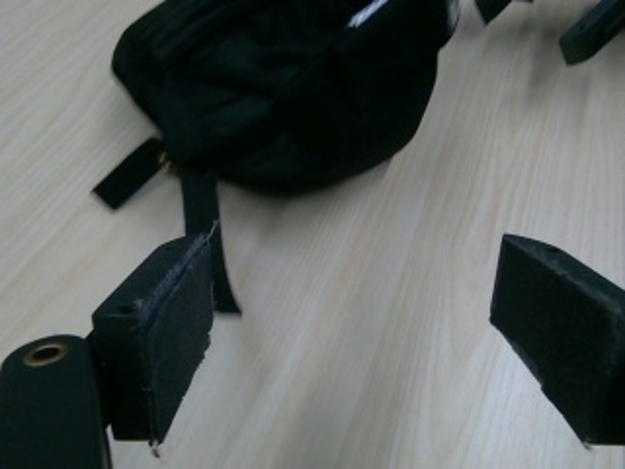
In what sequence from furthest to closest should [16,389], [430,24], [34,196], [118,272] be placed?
[34,196]
[118,272]
[430,24]
[16,389]

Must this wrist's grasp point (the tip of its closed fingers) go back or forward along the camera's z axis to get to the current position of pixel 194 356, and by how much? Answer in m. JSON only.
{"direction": "back", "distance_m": 0.026}

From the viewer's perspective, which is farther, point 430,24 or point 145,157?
point 145,157

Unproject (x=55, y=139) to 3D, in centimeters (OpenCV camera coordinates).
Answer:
(-16.7, -6.2, 27.6)

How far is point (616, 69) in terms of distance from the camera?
304mm

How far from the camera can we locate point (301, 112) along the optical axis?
175 millimetres

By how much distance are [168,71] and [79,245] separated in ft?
0.441

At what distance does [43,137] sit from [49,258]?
98 mm

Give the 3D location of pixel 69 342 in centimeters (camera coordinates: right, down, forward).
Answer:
(-3.9, 1.7, 6.8)

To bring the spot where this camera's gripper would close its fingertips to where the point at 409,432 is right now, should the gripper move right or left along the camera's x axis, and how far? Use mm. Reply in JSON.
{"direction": "right", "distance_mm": 30}

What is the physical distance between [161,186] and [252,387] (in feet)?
0.433

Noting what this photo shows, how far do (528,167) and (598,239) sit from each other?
0.187 feet

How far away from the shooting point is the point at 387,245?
22.6cm

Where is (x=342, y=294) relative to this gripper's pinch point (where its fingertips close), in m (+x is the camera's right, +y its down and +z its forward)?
(0.004, 0.022, 0.098)

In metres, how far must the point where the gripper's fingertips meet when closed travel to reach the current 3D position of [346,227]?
0.120

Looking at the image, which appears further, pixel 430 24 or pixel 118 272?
pixel 118 272

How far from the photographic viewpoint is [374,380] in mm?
188

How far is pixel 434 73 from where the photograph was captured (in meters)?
0.204

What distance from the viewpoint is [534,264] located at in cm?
8.6

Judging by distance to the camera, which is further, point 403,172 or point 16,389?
point 403,172

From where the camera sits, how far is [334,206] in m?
0.241

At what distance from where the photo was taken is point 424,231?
0.230 m

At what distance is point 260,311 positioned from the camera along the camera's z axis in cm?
20.7

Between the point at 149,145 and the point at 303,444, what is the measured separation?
0.197 meters

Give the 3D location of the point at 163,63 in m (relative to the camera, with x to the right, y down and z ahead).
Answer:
(-0.100, -0.114, 0.284)

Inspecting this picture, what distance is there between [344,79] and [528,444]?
0.545ft

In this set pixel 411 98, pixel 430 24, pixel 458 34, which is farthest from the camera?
pixel 458 34
